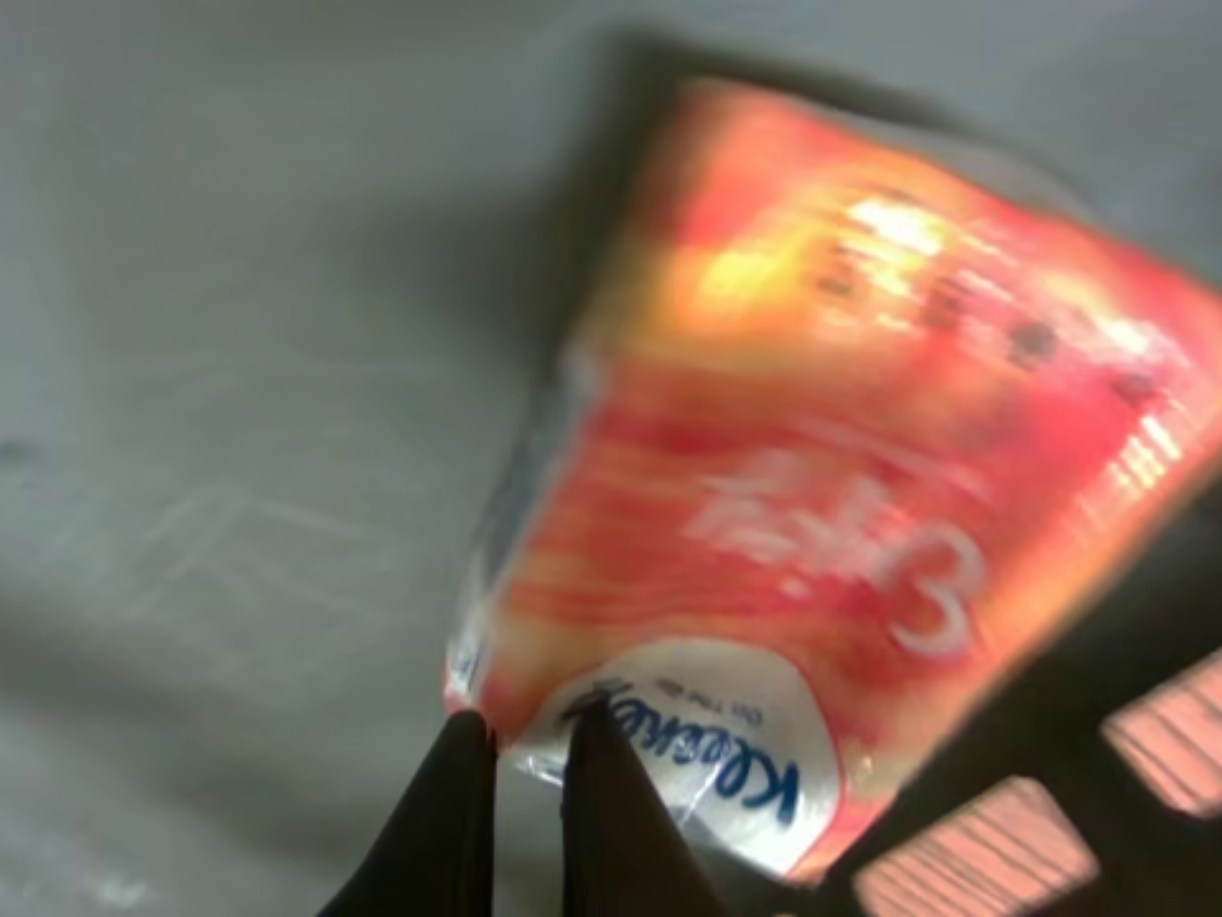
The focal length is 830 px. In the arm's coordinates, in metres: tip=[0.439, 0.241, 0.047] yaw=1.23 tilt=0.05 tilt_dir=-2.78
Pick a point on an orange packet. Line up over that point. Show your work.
Orange packet: at (815, 485)
Spot straight below the gripper: (507, 745)
Error right in the image ≈ 0.036 m
Error up in the image ≈ 0.029 m
Image right, in the arm's axes = (cos(yaw), sin(yaw)) = (cos(1.23), sin(1.23)) = (0.334, 0.942)
Image up, in the arm's axes = (-sin(yaw), cos(yaw)) = (-0.942, 0.334)
Move = error right × image right + error up × image up = 0.036 × (0.334, 0.942) + 0.029 × (-0.942, 0.334) = (-0.015, 0.044) m
Goal = tip + move = (0.439, 0.241) + (-0.015, 0.044) = (0.424, 0.285) m
Length of the move = √((-0.015)² + 0.044²) = 0.046 m
Lined up to begin with (within 0.02 m)? 0.046 ≥ 0.02, so no
